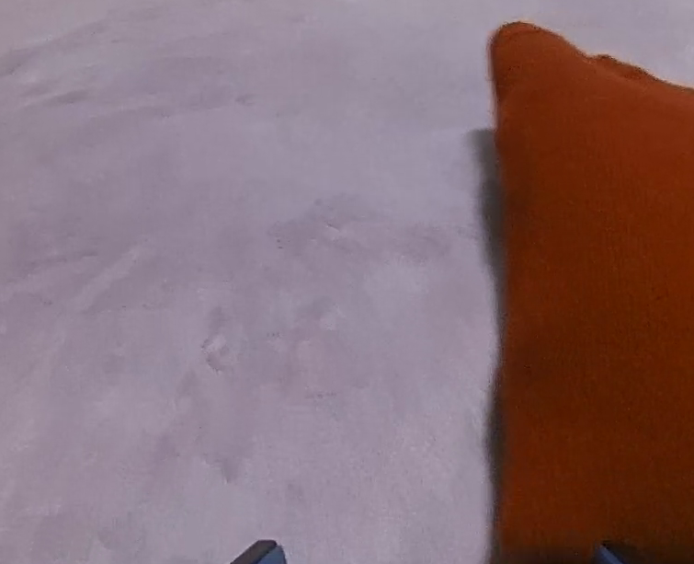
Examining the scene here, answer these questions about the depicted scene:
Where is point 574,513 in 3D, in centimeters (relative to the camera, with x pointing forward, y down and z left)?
(15.7, 5.7, -5.6)

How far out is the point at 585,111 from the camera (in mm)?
241

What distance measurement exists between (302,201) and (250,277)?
50 millimetres

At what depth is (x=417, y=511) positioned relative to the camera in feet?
0.638

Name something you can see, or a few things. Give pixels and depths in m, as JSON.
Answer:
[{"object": "purple blanket", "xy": [113, 293], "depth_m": 0.277}]

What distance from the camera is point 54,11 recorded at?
20.98 inches

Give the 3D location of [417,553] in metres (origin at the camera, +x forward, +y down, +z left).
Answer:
(0.184, 0.077, -0.019)

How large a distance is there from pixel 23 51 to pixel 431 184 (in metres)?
0.369

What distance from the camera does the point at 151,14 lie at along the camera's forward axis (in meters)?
0.489

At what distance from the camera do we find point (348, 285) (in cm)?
26.6

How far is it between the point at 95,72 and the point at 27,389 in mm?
262

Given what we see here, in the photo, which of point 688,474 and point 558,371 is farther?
point 558,371

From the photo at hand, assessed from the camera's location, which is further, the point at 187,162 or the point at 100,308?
the point at 187,162

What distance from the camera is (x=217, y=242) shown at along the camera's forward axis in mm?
292

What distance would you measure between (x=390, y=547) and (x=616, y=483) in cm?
6.8

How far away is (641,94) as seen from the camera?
0.252 m

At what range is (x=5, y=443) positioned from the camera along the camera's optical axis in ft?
0.750

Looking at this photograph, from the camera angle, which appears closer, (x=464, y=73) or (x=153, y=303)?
(x=153, y=303)
